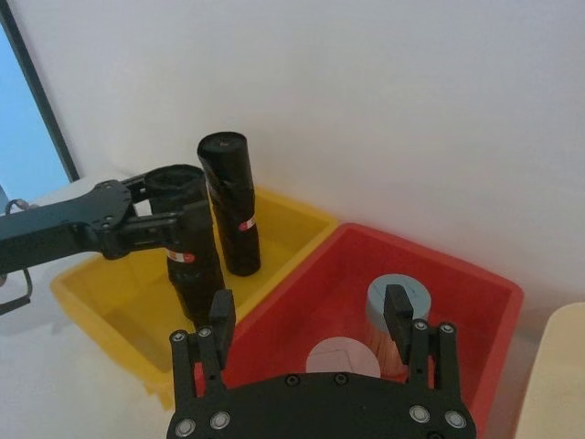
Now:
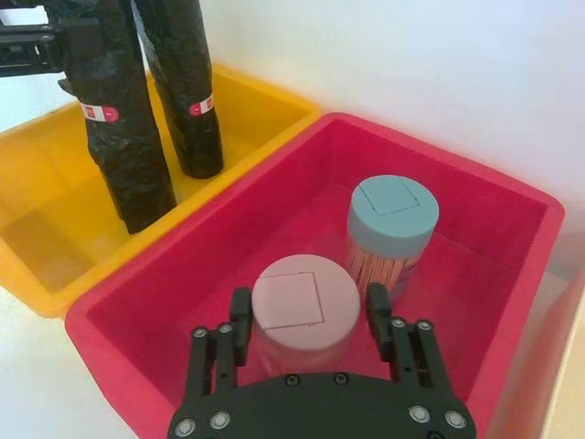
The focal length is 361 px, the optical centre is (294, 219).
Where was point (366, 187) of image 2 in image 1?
[375, 283]
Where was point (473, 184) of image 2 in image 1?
[455, 275]
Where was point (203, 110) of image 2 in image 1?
[248, 226]
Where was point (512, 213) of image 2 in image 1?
[487, 296]
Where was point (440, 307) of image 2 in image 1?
hidden
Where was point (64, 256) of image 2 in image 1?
[143, 345]
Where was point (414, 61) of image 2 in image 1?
[402, 188]
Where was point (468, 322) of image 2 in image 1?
[465, 385]
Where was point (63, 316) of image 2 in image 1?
[171, 389]
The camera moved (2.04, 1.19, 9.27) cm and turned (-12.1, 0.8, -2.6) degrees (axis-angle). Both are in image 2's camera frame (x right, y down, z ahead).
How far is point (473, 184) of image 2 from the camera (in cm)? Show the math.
Match in image 1: (455, 275)
Lens distortion: small
With the camera's turn undone = (455, 275) rotated by (12.1, -0.8, 2.6) degrees = (446, 205)
Parallax in x = 446 − 473 = -27 px
Pixels from centre = 446 − 294 = 152 px
Depth = (focal length × move right − pixels from centre × move ahead) ÷ parallax = (361 × 2.04 − 152 × 9.27) ÷ (-27) = (736.44 − 1409.04) ÷ (-27) = -672.6 ÷ (-27) = 24.9 cm
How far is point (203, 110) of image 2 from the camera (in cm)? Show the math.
Match in image 1: (248, 226)
Lens distortion: small
With the camera's turn undone = (248, 226) rotated by (12.1, -0.8, 2.6) degrees = (243, 147)
Parallax in x = 243 − 203 = 40 px
Pixels from centre = 243 − 294 = -51 px
Depth = (focal length × move right − pixels from centre × move ahead) ÷ parallax = (361 × 2.04 − (-51) × 9.27) ÷ 40 = (736.44 − (-472.77)) ÷ 40 = 1209.21 ÷ 40 = 30.2 cm
